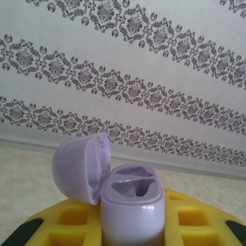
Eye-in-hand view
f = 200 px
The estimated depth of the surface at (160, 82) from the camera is 0.48 m.
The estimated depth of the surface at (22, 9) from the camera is 0.35 m.
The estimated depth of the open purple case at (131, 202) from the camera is 0.06 m.
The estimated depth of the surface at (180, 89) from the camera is 0.50 m.
